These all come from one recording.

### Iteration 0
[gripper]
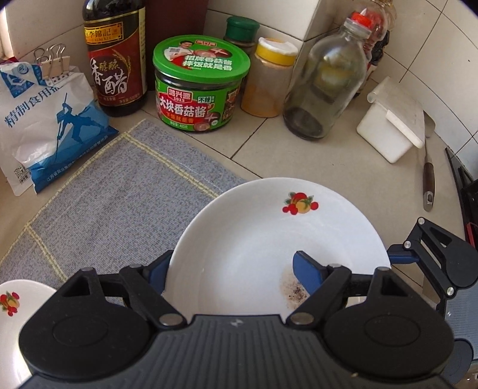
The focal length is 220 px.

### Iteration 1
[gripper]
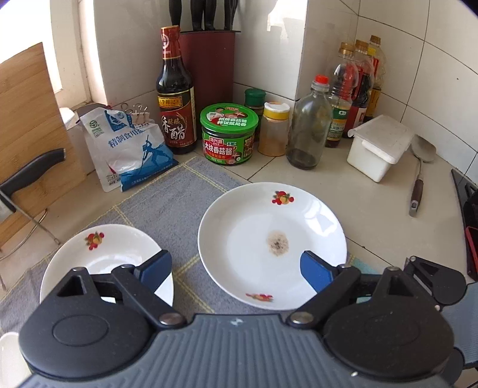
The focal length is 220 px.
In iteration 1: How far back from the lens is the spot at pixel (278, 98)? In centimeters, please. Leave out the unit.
40.0
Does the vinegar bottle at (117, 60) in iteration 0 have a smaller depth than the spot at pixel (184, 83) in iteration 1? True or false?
True

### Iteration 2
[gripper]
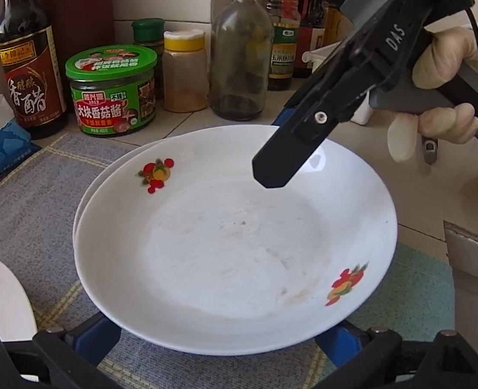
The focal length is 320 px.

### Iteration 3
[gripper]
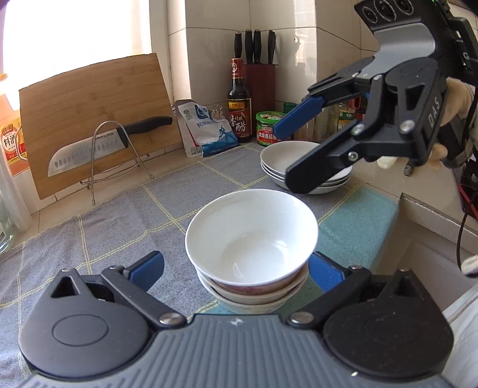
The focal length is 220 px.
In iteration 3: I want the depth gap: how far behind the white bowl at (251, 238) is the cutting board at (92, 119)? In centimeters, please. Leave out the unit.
15.4
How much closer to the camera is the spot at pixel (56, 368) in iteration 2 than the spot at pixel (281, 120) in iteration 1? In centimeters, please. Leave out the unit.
31.5
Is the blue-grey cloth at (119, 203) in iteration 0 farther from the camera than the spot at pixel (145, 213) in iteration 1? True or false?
False
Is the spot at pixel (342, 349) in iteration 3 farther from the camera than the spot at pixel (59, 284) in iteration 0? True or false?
False
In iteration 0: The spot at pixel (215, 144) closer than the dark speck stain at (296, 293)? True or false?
False
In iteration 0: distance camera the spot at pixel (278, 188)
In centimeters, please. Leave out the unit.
16.7
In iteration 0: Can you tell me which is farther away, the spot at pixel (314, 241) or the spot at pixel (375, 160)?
spot at pixel (375, 160)
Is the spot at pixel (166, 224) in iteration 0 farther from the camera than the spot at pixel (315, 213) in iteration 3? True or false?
False
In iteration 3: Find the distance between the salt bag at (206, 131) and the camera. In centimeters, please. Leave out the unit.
55.1
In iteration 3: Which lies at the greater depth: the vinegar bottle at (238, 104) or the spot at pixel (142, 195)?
vinegar bottle at (238, 104)
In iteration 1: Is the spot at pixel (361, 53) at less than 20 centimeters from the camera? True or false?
False
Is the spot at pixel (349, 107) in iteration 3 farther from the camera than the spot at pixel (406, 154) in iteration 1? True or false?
True
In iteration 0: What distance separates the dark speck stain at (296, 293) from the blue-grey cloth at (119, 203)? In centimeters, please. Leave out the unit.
16.6
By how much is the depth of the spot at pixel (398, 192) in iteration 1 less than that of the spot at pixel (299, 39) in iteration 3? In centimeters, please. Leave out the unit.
12.7
